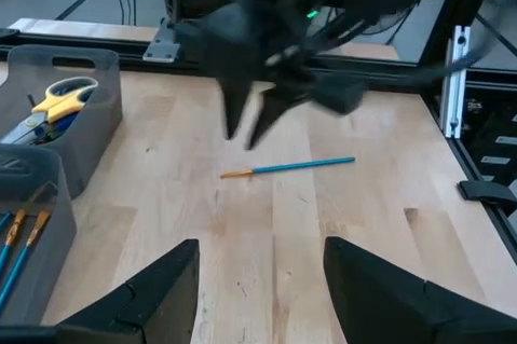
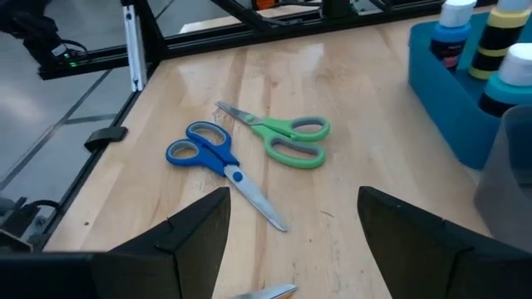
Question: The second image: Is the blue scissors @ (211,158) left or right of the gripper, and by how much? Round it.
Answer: 7 cm left.

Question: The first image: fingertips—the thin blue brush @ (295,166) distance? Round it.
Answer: 31 cm.

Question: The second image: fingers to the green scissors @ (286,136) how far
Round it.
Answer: 21 cm.

